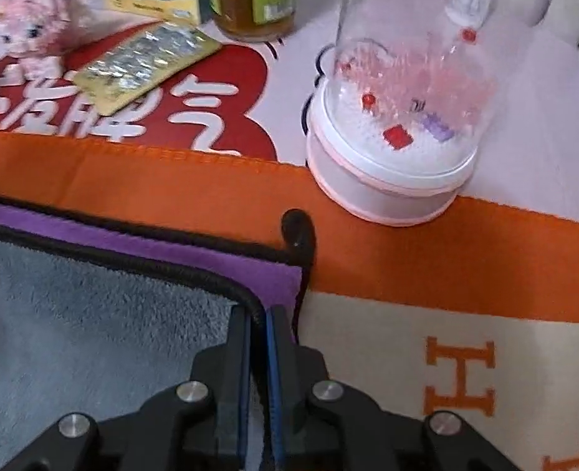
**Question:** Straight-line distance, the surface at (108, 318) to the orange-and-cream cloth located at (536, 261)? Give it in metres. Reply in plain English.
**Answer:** The distance from the surface at (108, 318) to the orange-and-cream cloth located at (536, 261) is 0.256 m.

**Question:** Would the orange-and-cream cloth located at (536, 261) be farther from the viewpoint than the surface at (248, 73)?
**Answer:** No

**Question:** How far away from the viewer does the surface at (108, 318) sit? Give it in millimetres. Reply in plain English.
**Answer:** The surface at (108, 318) is at a depth of 151 mm.

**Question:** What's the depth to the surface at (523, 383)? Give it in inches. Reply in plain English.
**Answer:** From where the picture was taken, the surface at (523, 383) is about 7.2 in away.

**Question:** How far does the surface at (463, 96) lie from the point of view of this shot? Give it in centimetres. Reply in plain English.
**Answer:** From the lens, the surface at (463, 96) is about 16.4 cm away.

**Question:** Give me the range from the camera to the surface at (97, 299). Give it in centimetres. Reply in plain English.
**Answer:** The distance between the lens and the surface at (97, 299) is 15.3 cm.

